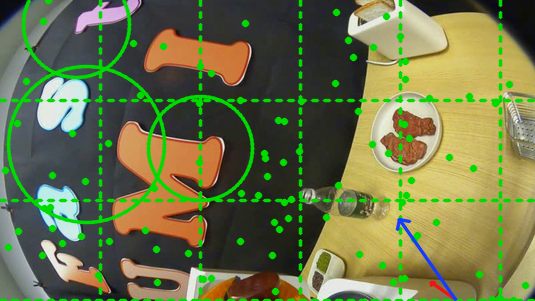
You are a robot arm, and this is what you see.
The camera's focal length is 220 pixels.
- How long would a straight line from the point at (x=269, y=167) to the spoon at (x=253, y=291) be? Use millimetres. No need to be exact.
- 501 mm
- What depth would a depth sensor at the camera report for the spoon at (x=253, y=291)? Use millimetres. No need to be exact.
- 90 mm
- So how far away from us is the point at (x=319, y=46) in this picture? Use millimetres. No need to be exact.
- 578 mm
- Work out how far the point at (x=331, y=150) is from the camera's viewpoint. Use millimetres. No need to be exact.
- 630 mm
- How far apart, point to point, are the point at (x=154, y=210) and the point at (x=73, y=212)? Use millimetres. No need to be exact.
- 303 mm
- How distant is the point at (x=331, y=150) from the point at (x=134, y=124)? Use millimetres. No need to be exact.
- 563 mm
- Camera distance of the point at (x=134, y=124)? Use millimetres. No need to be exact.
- 477 mm
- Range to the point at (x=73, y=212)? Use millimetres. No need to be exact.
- 433 mm
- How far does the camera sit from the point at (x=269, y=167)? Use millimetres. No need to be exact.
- 590 mm
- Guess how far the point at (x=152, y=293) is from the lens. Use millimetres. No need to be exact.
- 525 mm
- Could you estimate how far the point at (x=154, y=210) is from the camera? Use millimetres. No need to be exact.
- 513 mm
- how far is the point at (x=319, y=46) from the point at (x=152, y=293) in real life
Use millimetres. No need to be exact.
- 1121 mm
